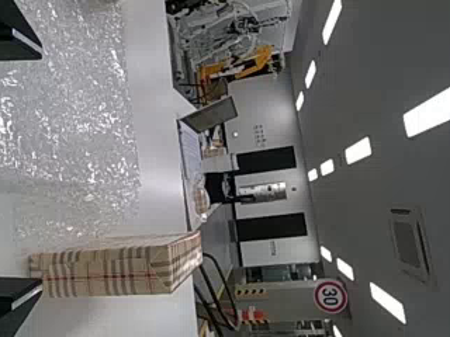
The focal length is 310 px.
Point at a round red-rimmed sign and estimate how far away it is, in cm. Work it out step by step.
Position in the image: (329, 291)
Edge pixels: (314, 297), (346, 297)
Apparent span = 346 - 314 = 32 px
Actual span: about 42.5 cm
Distance from the camera = focal length * actual span / apparent span = 310 * 42.5 / 32 = 411.7 cm
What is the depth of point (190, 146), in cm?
134.9
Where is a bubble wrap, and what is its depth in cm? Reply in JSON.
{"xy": [58, 146], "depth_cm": 26.1}
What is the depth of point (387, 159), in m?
3.700
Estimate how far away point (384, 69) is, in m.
3.572
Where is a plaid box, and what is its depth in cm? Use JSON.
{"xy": [131, 264], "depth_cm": 19.1}
